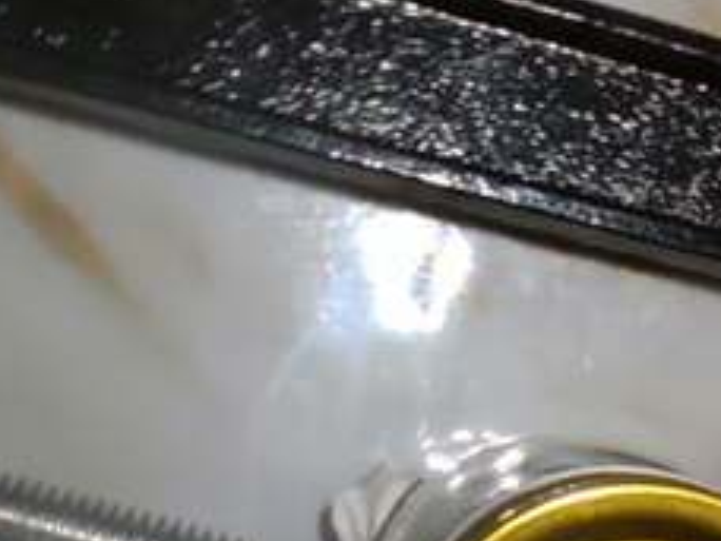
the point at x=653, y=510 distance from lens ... 0.200m
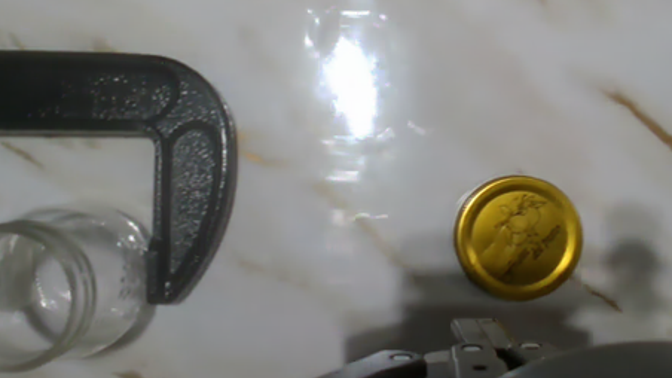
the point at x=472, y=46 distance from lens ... 0.385m
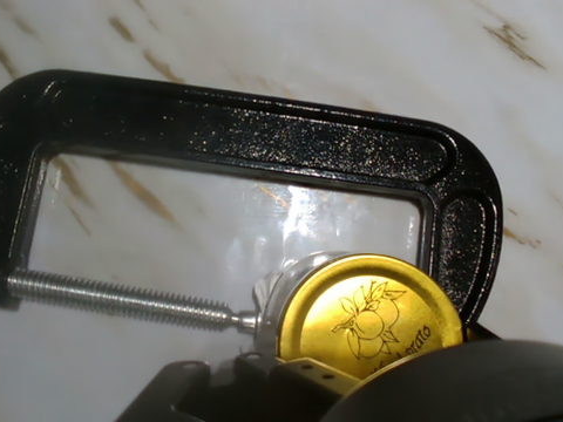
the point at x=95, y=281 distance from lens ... 0.288m
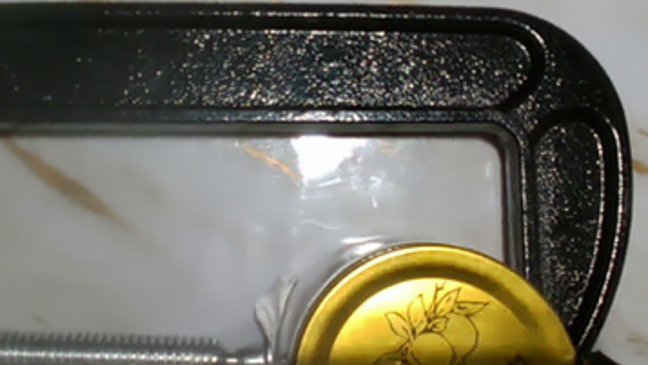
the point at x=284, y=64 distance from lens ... 0.295m
